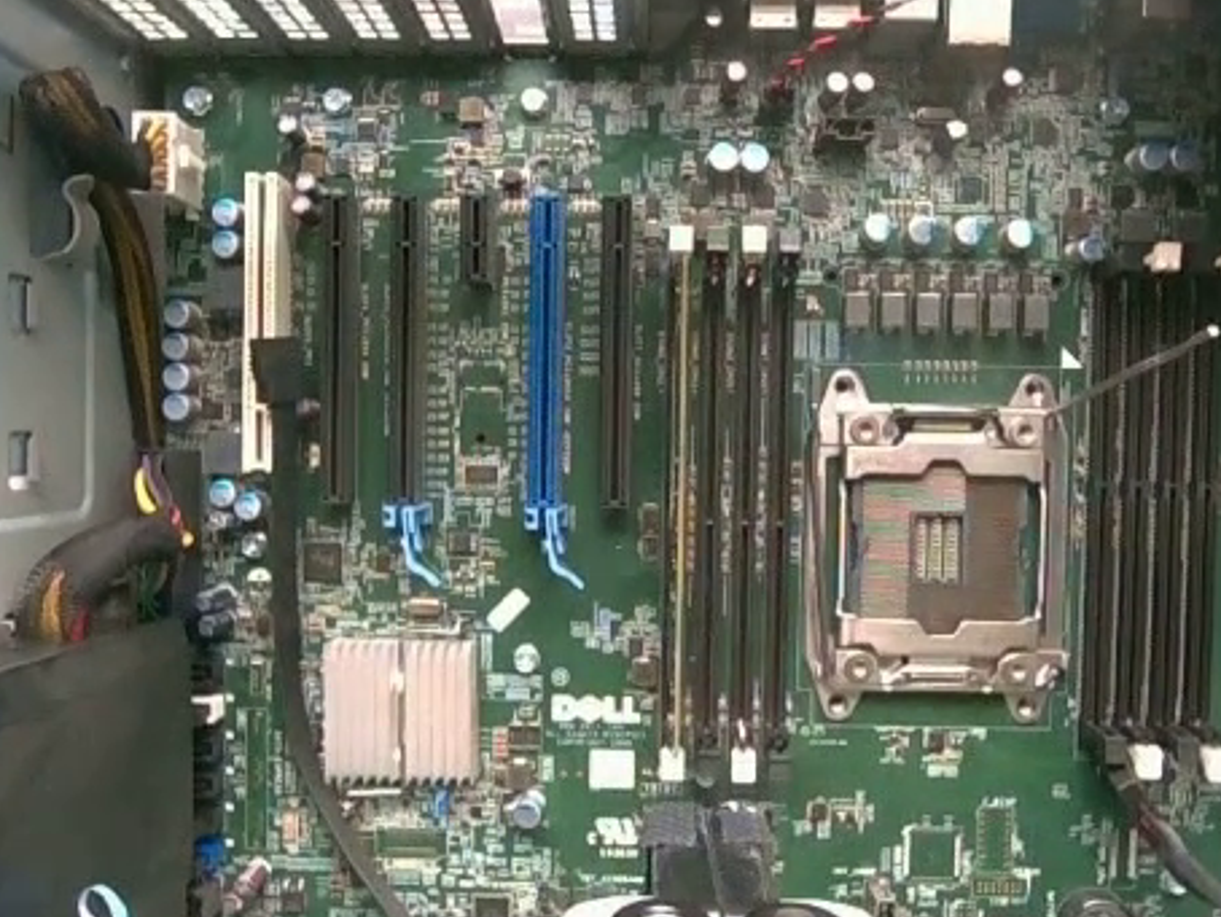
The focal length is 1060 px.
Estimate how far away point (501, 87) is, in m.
0.32
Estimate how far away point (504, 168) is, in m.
0.32
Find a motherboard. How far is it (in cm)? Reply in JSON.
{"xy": [735, 474], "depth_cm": 31.4}
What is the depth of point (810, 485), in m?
0.31
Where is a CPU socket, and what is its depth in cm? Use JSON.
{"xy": [934, 501], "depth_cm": 31.3}
